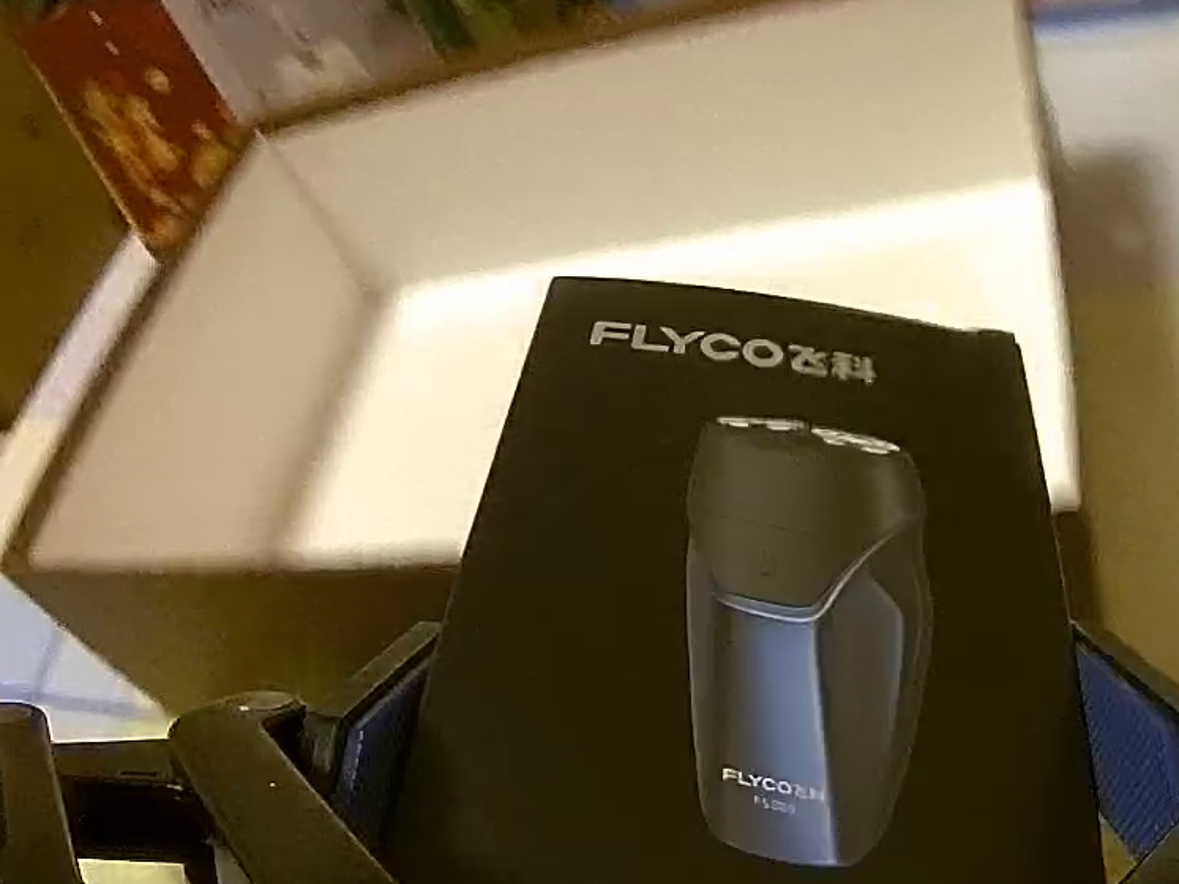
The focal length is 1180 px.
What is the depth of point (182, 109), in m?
0.605
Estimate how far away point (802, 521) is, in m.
0.127
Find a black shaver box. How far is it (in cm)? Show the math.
Pixel: (763, 625)
Edges: (444, 630), (1069, 636)
Size in the image = sqrt((1069 - 444)^2 + (636 - 630)^2) = 625 px
Real size: about 6.7 cm
Depth = focal length * real size / size in the image = 1180 * 6.7 / 625 = 12.6 cm
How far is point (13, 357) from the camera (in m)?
1.135
